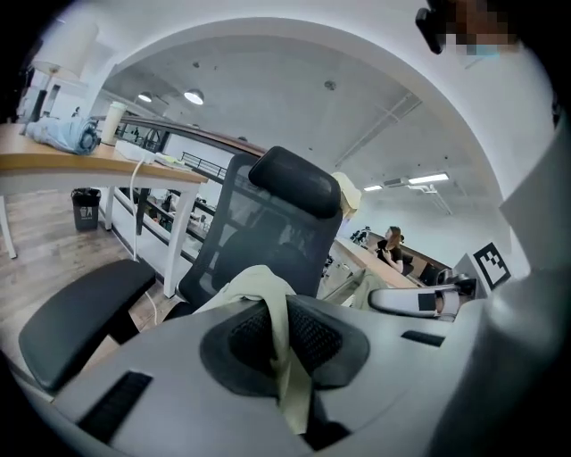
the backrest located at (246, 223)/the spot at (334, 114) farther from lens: The spot at (334, 114)
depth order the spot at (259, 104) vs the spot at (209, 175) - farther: The spot at (259, 104)
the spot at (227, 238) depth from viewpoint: 0.4 m
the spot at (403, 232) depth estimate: 3.8 m
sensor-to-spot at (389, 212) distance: 4.9 m
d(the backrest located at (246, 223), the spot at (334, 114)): 4.0 m
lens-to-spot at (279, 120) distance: 3.8 m
